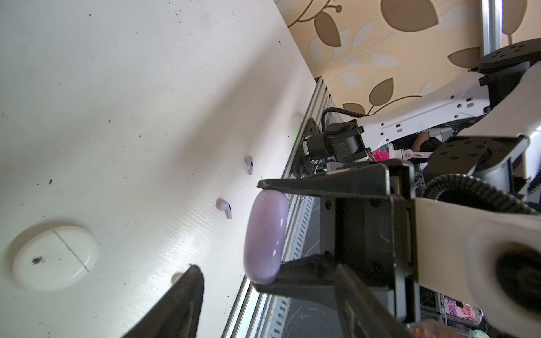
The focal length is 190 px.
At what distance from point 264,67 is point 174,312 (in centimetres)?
46.4

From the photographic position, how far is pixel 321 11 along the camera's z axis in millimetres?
559

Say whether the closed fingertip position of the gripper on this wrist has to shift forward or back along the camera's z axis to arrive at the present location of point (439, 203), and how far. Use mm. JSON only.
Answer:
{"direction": "forward", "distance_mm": 18}

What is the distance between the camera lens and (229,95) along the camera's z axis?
1.155 ft

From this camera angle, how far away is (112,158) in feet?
0.698

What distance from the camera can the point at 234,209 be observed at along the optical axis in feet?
1.059

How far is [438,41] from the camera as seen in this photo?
20.31 inches

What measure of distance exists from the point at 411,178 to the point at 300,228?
1.104 feet

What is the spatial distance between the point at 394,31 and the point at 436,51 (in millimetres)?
129

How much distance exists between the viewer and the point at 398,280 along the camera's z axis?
113 millimetres

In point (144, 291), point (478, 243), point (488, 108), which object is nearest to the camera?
point (478, 243)

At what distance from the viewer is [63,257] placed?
16.2 cm

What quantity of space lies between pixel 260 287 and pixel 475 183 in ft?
0.475

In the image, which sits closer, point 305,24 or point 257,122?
point 257,122

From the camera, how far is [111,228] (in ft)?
0.665

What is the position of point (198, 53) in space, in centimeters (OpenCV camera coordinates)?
(-12.1, -18.1, 31.7)

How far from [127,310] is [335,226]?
234 millimetres

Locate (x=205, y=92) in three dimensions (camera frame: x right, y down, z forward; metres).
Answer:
(-0.109, -0.119, 0.316)

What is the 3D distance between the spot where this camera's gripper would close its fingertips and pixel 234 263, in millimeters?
240

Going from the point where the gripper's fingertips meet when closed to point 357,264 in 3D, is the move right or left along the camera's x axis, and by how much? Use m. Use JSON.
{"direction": "right", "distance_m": 0.065}

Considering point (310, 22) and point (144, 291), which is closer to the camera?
point (144, 291)

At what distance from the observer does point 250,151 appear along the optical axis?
37.1cm

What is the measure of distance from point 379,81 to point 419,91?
0.418 ft

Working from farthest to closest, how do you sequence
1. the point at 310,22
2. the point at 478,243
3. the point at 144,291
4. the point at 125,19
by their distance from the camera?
the point at 310,22 → the point at 125,19 → the point at 144,291 → the point at 478,243

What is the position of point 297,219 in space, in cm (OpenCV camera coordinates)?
(6.2, 11.1, 43.8)

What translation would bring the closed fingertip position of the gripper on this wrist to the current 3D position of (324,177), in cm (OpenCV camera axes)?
(3.4, -4.6, 2.2)

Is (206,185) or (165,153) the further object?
(206,185)
